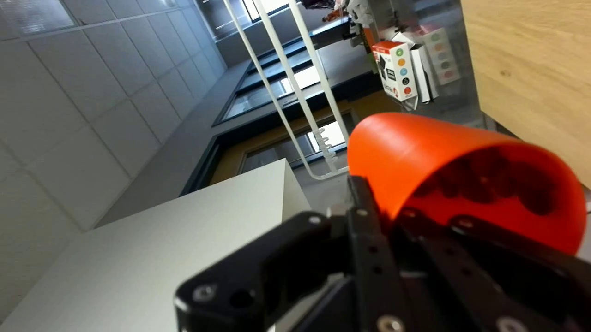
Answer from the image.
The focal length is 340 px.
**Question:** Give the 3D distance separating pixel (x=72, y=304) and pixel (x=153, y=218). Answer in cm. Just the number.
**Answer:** 34.0

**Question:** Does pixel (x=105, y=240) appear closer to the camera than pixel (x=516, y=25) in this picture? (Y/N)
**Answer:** N

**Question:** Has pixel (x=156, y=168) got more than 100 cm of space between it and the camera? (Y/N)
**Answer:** Y

